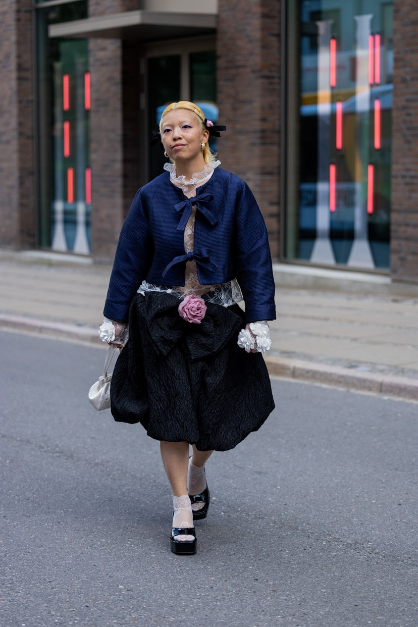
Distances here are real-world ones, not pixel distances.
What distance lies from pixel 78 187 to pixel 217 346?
48.6ft

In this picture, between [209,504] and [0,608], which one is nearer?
[0,608]

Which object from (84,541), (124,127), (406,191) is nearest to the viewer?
(84,541)

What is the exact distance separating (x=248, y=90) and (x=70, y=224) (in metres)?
5.53

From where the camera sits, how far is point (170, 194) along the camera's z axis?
4.66 metres

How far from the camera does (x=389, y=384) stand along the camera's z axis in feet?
26.4

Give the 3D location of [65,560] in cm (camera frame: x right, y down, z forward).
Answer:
(-62, 107, 457)

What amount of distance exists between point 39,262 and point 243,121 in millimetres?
5567

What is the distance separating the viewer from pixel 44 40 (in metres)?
19.5

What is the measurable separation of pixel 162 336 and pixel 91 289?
10.1 m

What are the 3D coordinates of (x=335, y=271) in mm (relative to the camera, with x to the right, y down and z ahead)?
(1716, -565, 14336)

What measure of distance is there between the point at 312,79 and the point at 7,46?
7.52 m

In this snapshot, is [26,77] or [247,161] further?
[26,77]

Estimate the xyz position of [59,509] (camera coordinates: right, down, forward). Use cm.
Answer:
(-75, 98, 530)

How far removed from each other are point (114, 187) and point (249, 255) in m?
13.0

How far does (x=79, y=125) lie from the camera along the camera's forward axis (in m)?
18.8

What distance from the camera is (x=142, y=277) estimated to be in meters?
4.77

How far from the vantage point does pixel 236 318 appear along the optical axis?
4.64m

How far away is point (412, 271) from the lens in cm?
1291

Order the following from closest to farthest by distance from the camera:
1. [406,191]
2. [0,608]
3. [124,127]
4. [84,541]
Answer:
[0,608], [84,541], [406,191], [124,127]

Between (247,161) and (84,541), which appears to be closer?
(84,541)

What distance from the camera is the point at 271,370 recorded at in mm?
8953

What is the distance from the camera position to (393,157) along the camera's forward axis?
42.8 ft
